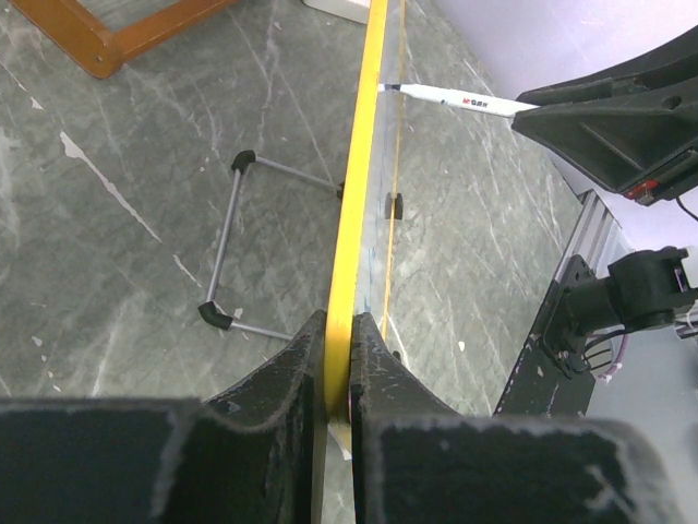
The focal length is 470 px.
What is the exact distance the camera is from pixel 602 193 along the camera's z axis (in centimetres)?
80.1

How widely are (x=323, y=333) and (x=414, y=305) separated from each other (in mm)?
355

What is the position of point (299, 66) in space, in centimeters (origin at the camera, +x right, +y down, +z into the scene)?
(-5.1, -20.2, 48.8)

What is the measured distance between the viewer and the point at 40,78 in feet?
1.093

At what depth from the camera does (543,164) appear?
2.412 ft

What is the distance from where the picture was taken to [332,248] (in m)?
0.430

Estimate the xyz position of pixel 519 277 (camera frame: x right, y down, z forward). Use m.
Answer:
(0.217, 0.020, 0.591)

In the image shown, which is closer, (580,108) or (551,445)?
(551,445)

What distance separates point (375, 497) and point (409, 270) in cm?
45.2

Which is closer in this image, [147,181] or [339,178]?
[147,181]

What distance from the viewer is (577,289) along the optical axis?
60.5 cm

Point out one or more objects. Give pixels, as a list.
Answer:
- wire stand [227,240]

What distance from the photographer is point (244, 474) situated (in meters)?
0.049

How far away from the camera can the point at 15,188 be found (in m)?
0.301

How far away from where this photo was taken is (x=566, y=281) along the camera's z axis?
2.082 feet

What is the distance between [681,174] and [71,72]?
0.411m

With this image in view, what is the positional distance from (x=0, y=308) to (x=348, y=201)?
0.252 metres
